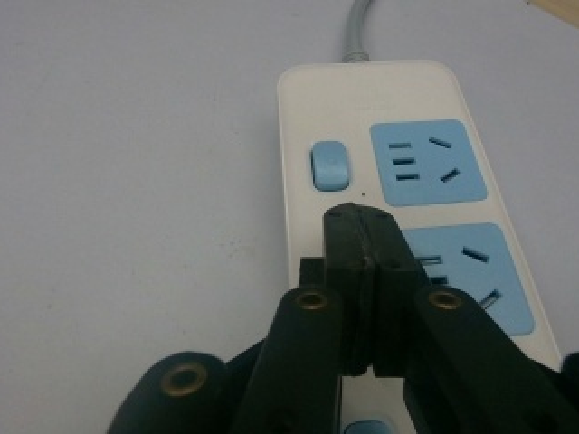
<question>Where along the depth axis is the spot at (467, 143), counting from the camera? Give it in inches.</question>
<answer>It's roughly 5.1 in from the lens.</answer>
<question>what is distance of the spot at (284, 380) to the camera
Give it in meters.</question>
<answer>I'd estimate 0.055 m.</answer>
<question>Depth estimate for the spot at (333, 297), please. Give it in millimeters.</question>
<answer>About 70 mm from the camera.</answer>
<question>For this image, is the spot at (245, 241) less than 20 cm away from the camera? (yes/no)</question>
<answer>yes</answer>
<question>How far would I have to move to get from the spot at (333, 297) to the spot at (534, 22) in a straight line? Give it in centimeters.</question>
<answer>Roughly 22.5 cm in a straight line.</answer>
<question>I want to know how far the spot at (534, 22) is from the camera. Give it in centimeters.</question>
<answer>It's about 20.7 cm away.</answer>
